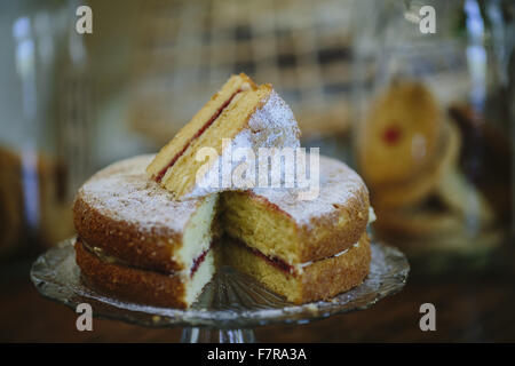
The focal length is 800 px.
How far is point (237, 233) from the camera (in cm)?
57.7
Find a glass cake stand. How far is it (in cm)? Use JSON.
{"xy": [216, 300], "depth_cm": 51.6}
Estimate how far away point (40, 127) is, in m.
0.809
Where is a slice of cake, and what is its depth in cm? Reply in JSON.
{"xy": [219, 126], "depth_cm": 55.5}
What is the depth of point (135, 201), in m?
0.530
